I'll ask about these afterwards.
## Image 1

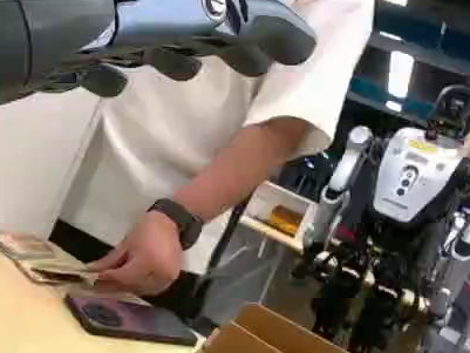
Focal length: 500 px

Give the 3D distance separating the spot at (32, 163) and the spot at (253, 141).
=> approximately 0.289 m
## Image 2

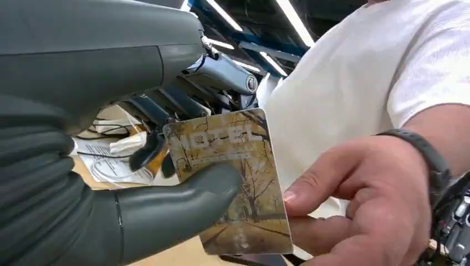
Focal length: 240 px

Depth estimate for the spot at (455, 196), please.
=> approximately 1.441 m
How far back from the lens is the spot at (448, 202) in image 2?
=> approximately 1.459 m
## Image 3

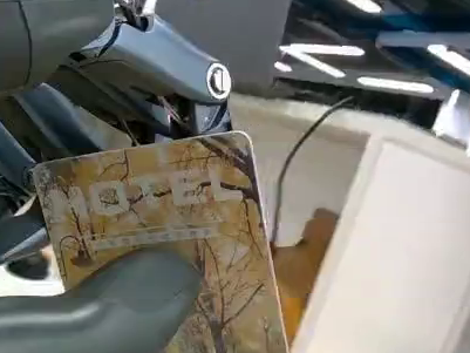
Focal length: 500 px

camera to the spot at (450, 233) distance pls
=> approximately 0.470 m
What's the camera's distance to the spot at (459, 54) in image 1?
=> approximately 4.043 m
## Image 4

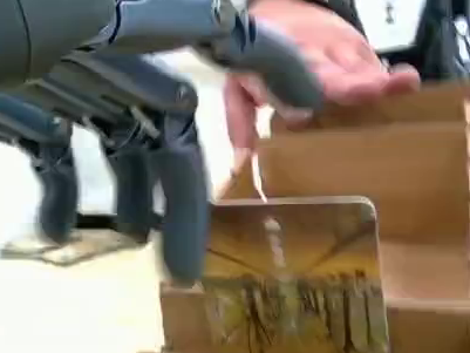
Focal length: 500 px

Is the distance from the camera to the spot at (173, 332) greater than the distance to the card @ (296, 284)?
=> yes
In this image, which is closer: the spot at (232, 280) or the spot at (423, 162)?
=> the spot at (232, 280)
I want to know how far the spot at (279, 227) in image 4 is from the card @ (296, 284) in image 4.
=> approximately 0.017 m
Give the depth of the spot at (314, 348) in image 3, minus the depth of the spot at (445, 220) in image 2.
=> -1.024 m
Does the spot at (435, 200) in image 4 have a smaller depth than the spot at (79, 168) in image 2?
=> yes
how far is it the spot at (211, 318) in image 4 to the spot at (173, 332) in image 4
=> approximately 0.018 m
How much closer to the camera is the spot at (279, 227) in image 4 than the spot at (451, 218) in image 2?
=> 1.291 m
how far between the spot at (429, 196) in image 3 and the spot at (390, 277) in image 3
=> approximately 0.077 m
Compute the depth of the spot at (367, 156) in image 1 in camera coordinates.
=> approximately 2.204 m
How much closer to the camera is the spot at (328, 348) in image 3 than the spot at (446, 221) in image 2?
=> 1.011 m
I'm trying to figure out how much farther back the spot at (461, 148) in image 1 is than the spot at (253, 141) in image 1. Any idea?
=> approximately 1.287 m
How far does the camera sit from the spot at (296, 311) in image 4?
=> approximately 0.145 m
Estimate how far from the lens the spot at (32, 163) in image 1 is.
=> approximately 0.626 m
